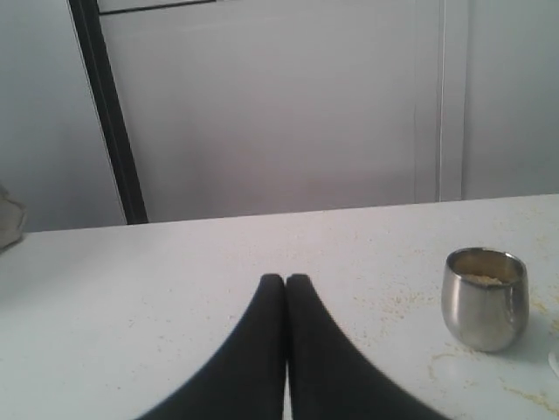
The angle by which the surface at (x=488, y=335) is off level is 90 degrees.
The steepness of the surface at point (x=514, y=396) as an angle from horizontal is 0 degrees.
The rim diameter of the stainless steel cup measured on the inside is 6.1 cm.
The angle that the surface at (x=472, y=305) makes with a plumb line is 7 degrees.
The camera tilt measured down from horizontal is 23 degrees.
